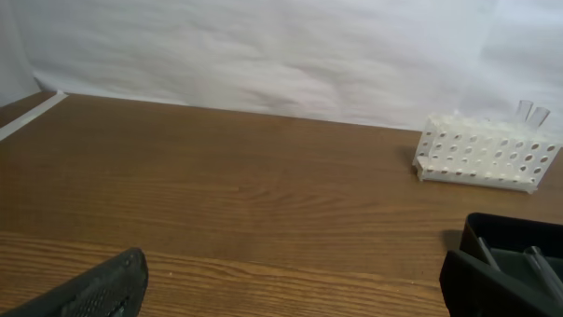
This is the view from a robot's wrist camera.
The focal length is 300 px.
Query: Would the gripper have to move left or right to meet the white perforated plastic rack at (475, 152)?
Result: Right
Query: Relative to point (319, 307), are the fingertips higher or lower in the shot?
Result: Higher
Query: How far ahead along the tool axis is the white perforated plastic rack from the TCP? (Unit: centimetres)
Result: 33.8 cm
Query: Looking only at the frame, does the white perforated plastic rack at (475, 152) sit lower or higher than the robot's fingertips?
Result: Higher
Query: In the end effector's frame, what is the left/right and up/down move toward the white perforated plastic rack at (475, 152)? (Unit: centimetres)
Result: 26.2 cm right, 11.7 cm down
